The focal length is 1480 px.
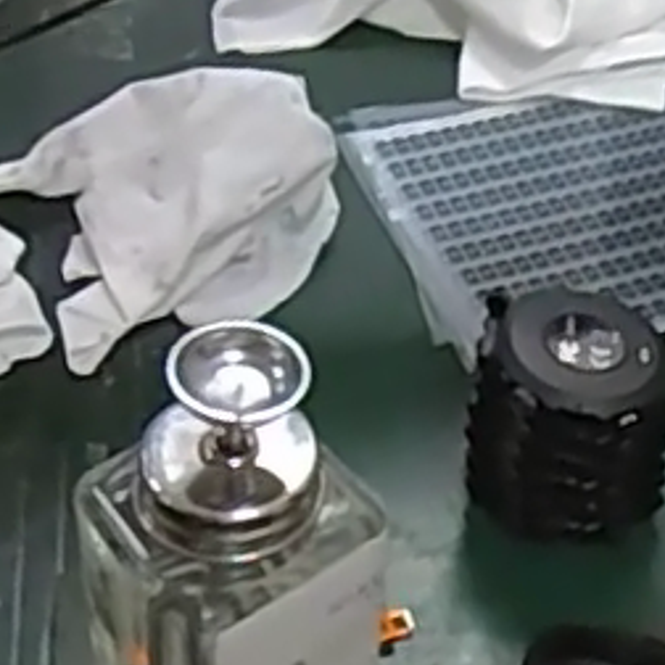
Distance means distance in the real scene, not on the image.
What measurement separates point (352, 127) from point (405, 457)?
0.465 ft

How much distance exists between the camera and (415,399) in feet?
1.508

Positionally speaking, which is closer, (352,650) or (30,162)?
(352,650)

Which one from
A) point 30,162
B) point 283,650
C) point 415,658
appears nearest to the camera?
point 283,650

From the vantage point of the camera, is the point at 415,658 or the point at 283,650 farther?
the point at 415,658

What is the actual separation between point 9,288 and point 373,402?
0.121 meters

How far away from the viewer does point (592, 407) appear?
375 mm

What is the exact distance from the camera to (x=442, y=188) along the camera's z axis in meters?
0.516

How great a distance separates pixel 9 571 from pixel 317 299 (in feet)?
0.451

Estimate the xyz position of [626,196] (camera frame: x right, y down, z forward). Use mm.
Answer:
(104, -48, 517)

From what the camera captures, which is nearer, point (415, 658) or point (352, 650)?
point (352, 650)

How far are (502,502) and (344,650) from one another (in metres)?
0.087

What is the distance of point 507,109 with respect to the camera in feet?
1.800

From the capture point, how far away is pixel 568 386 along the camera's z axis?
381mm

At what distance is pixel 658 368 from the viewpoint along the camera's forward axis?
386 mm

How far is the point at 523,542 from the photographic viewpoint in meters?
0.414

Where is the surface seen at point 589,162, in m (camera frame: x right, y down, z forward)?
(0.093, -0.061, 0.525)

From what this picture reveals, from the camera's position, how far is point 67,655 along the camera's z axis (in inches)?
15.20

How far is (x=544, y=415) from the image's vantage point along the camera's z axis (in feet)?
1.241

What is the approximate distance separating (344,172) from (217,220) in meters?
0.055

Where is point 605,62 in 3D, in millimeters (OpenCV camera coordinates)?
(104, -103, 553)

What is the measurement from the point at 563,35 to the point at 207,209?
0.530 feet

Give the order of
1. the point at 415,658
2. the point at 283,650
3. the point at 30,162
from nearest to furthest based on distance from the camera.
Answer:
1. the point at 283,650
2. the point at 415,658
3. the point at 30,162
